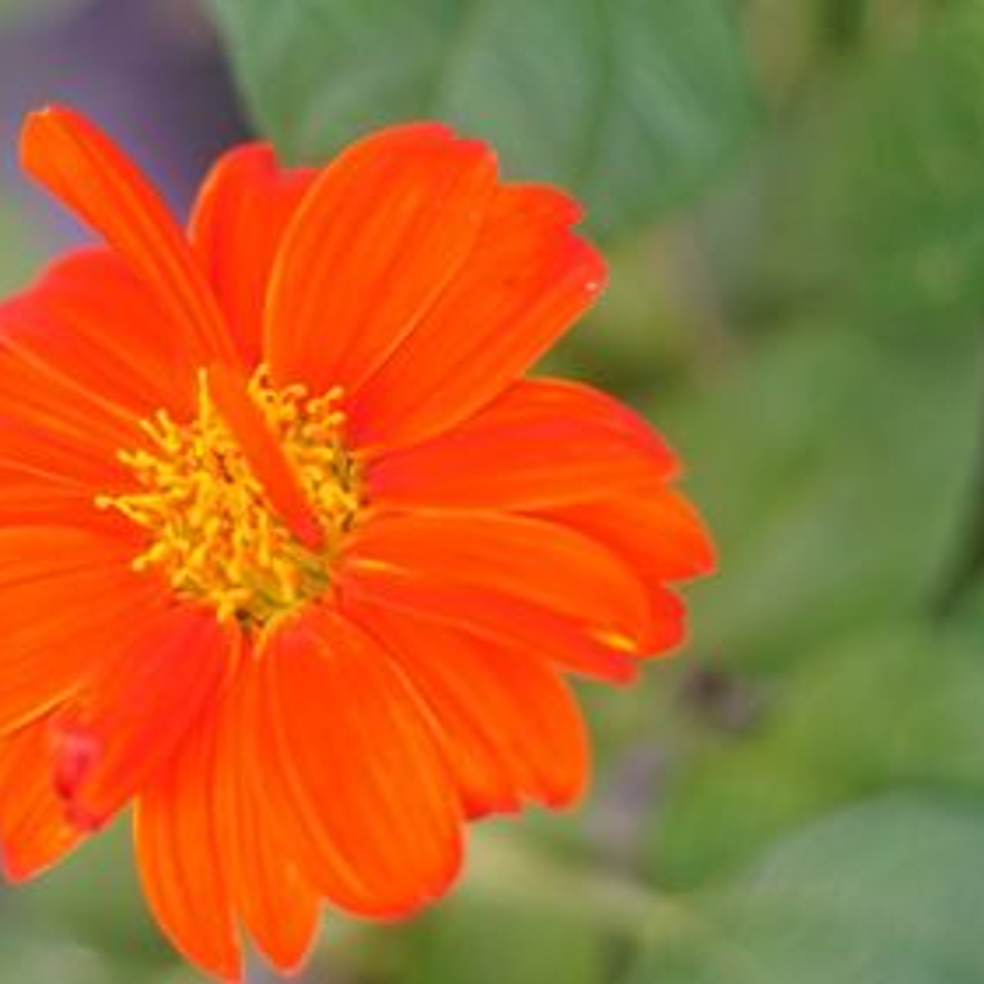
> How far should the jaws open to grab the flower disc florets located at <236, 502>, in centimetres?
1.9 centimetres
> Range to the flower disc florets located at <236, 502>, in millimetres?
283 millimetres
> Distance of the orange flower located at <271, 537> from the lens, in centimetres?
28.1 centimetres
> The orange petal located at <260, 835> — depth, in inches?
10.3 inches
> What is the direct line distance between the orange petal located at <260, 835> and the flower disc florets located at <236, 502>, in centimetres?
3.1 centimetres
